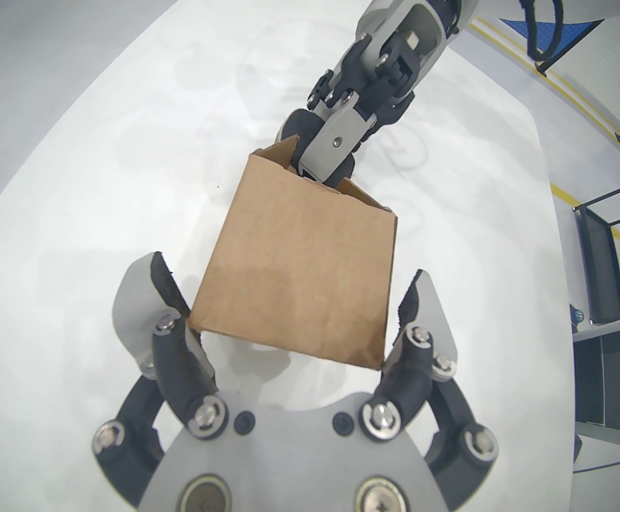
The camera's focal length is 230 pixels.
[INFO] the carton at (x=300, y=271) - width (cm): 8
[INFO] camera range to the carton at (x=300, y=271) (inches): 4
